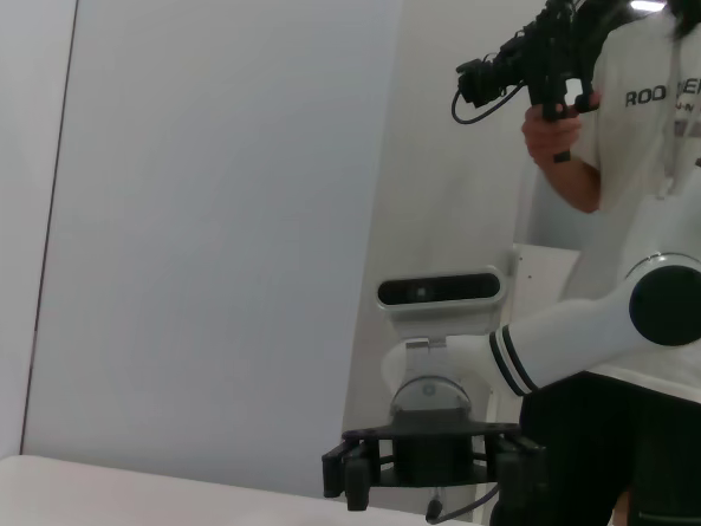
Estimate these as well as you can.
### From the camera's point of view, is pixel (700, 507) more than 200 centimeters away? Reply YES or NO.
NO.

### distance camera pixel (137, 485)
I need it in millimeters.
855 millimeters.

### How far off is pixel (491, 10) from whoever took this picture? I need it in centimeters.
204.8 centimeters.

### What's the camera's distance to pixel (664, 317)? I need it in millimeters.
613 millimeters.

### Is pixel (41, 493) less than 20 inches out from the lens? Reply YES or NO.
NO.

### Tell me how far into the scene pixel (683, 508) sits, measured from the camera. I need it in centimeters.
92.4 centimeters.

